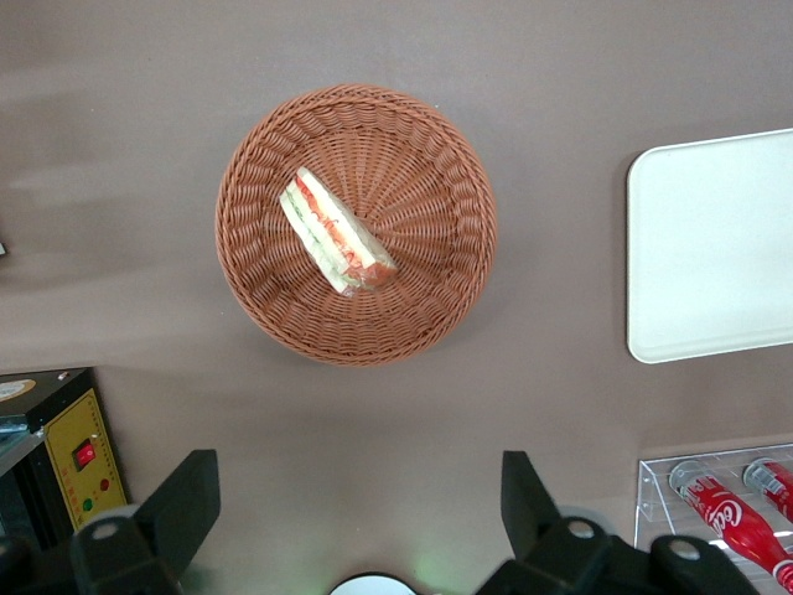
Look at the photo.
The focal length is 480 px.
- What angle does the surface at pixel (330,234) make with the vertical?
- 46 deg
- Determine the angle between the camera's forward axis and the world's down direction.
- 16 deg
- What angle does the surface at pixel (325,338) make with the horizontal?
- 55 deg
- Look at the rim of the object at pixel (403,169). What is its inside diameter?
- 27.3 centimetres
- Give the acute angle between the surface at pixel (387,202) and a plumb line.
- 85 deg
